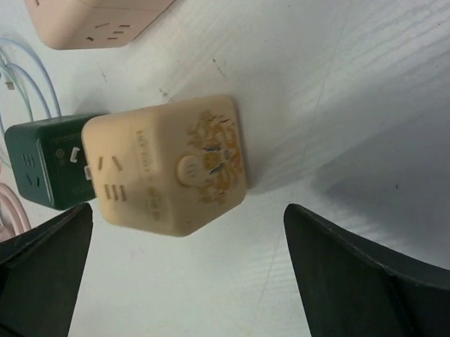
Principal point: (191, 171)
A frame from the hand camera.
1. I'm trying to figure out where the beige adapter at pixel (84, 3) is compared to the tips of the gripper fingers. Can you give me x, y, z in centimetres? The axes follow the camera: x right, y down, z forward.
(-4.4, -9.0, -0.6)
